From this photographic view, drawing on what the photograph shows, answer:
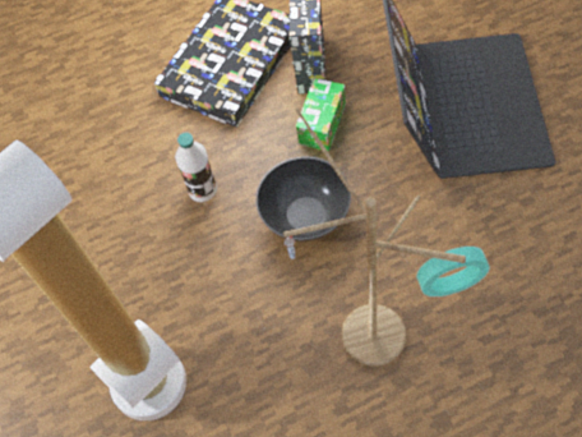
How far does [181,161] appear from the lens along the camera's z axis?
165.4 centimetres

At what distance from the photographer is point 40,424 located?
5.157ft

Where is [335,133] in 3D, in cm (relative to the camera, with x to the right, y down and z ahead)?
(9.5, -18.2, 181.9)

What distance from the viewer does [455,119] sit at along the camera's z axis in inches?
70.71

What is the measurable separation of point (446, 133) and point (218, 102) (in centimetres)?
48.9

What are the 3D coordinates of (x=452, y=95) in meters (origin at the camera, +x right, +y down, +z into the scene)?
(0.350, -0.267, 1.827)

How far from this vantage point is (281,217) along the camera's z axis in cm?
172.5

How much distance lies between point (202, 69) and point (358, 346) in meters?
0.714

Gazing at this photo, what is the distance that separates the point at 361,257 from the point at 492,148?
363mm

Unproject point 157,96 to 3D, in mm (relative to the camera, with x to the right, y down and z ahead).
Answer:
(-300, -275, 1915)

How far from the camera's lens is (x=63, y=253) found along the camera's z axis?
1134 millimetres

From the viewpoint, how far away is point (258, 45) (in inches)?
74.54

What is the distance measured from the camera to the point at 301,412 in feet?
5.043

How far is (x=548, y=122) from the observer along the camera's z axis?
1787 mm

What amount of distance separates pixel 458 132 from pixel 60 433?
3.209 ft

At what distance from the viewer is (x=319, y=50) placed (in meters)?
1.752
